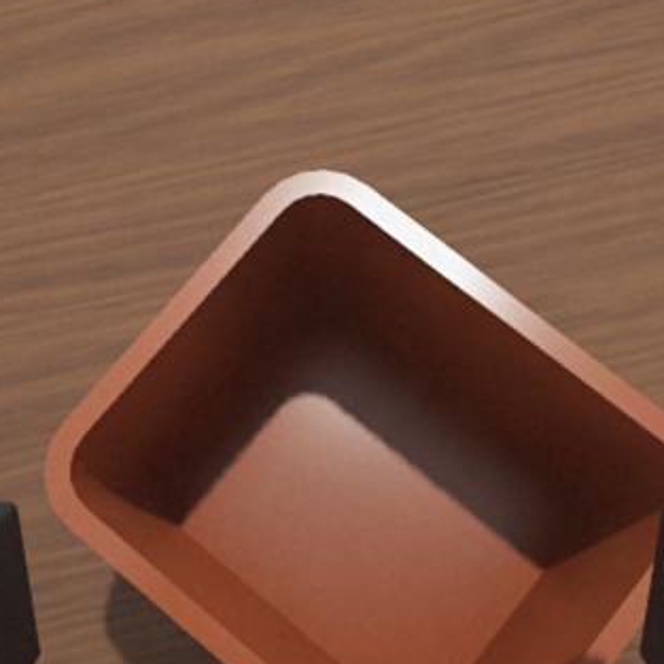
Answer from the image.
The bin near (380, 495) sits two hundred twenty-nine millimetres from the camera.
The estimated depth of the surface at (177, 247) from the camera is two hundred fifty-eight millimetres.
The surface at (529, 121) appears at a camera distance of two hundred sixty-eight millimetres.
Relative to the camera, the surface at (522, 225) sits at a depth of two hundred fifty-seven millimetres.
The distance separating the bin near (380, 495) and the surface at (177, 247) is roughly one hundred nine millimetres.
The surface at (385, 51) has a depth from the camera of two hundred seventy-seven millimetres.
